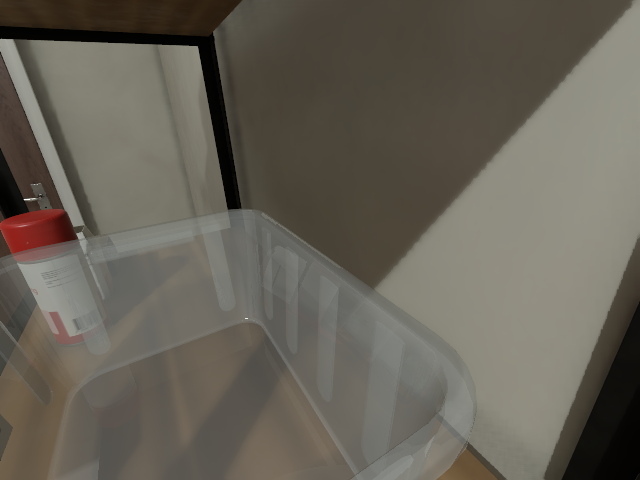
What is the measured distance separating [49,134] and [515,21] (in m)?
1.849

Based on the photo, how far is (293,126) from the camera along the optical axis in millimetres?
458

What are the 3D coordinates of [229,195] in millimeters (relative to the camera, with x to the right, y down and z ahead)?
(-231, -114, 776)

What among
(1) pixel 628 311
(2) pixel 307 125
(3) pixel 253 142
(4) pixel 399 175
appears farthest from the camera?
(3) pixel 253 142

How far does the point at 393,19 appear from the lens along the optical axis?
0.253m

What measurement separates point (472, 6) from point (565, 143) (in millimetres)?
107

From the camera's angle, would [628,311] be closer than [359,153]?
Yes

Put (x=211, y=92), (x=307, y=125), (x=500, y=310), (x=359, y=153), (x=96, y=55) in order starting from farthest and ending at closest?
(x=96, y=55)
(x=211, y=92)
(x=307, y=125)
(x=359, y=153)
(x=500, y=310)

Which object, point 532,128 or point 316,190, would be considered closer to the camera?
point 532,128

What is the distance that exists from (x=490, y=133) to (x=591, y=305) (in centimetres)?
12.2

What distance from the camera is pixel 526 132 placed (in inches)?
7.36

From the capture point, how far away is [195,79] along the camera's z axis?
3.212 feet

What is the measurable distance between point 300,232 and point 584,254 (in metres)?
0.404

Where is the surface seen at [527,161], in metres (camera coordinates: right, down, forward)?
(0.130, -0.049, 0.191)

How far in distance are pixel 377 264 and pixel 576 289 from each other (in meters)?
0.194

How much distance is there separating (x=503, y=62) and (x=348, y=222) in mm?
232

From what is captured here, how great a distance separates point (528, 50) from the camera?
0.577 feet

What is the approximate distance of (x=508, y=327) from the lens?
230 millimetres

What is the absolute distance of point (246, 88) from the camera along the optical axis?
0.594 meters

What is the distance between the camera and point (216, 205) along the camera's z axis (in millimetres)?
1208

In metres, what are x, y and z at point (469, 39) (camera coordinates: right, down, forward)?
(0.100, -0.134, 0.203)

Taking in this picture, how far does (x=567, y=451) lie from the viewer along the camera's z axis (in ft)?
0.700

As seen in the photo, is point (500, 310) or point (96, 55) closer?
point (500, 310)
